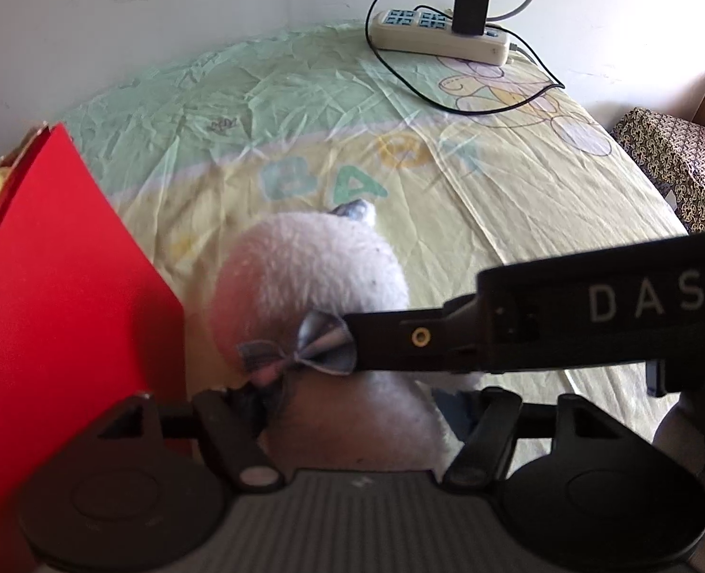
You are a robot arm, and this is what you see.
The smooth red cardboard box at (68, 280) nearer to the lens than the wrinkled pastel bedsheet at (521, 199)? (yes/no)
Yes.
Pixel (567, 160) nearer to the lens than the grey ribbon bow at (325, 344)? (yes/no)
No.
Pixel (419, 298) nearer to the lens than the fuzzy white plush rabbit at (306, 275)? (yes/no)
No.
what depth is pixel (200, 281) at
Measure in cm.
19.7 centimetres.
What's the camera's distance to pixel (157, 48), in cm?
37.0 centimetres.
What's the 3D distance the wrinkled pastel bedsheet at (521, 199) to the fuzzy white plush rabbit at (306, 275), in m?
0.182 metres.
